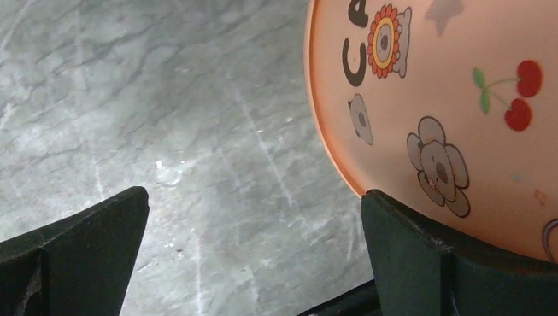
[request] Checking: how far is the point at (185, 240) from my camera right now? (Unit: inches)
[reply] 8.7
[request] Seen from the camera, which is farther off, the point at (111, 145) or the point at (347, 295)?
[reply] point at (347, 295)
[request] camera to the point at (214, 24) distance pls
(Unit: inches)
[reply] 7.4
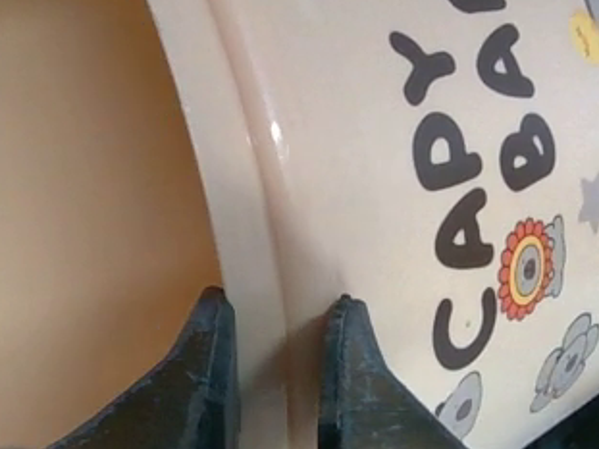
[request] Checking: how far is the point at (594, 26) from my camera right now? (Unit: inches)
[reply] 8.0
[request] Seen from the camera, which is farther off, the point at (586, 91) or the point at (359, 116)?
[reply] point at (586, 91)
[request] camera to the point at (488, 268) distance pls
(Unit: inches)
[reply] 6.8
